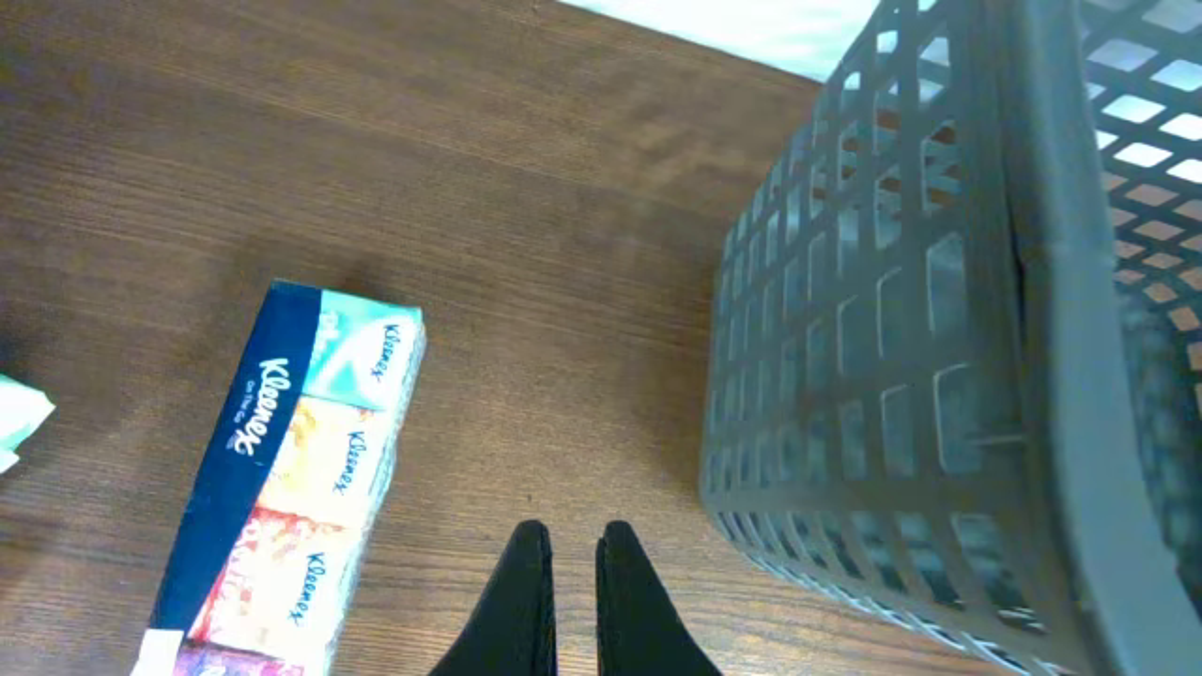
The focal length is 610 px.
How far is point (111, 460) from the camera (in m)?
0.304
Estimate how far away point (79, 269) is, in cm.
32.5
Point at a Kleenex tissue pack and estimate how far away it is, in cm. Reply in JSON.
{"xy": [292, 491], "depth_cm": 26.8}
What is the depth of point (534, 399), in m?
0.364
